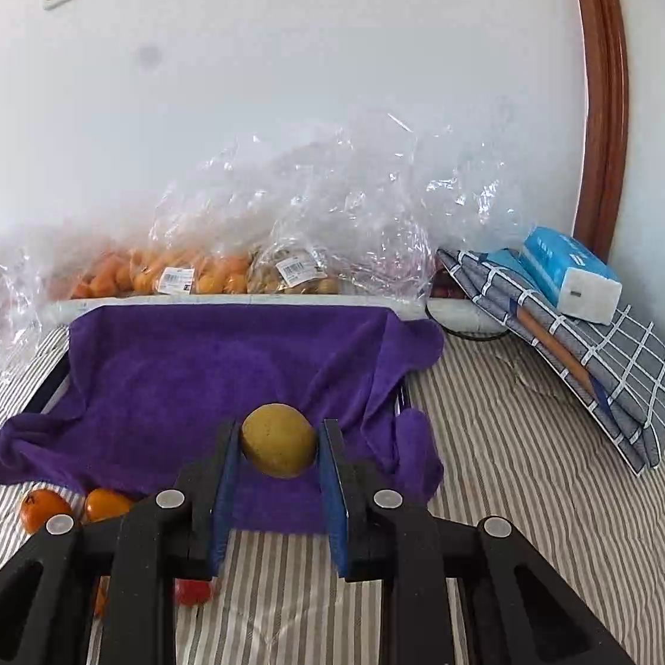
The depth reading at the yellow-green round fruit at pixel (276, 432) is 11 cm.
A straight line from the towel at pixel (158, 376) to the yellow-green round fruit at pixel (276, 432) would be 26 cm long.
